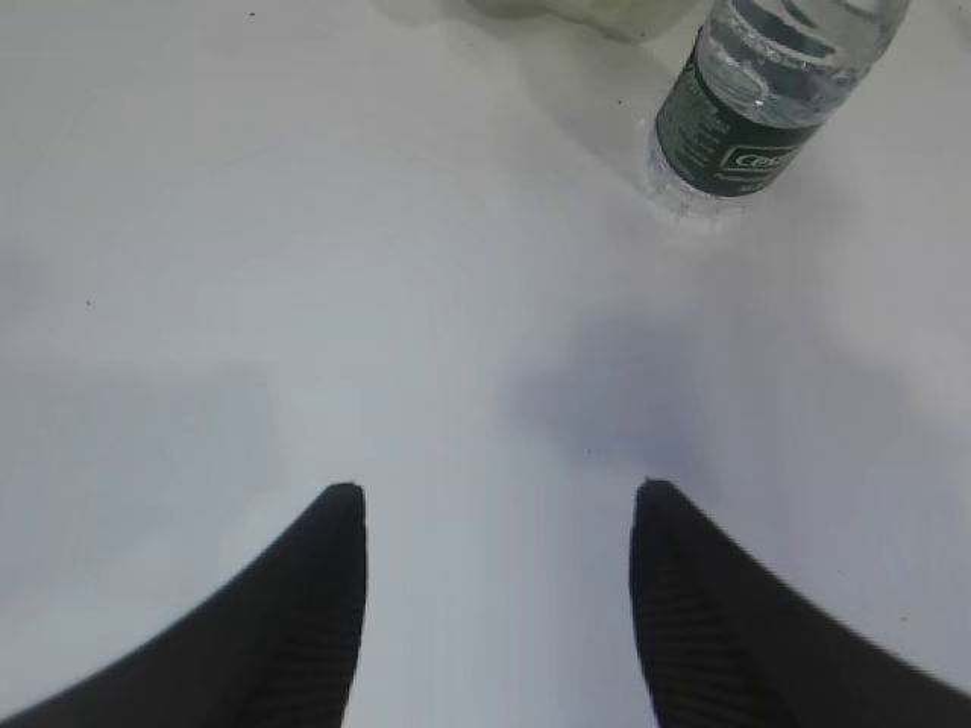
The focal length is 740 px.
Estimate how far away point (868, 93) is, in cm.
38.2
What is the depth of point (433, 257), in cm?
33.9
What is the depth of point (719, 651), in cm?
8.2
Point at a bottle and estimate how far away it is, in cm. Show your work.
Pixel: (774, 64)
Edge pixels: (699, 33), (816, 129)
Size in pixels = √((816 − 699)² + (129 − 33)²) = 151 px
Real size ≈ 5.7 cm
Distance from the camera = focal length × real size / size in pixels = 740 × 5.7 / 151 = 27.9 cm
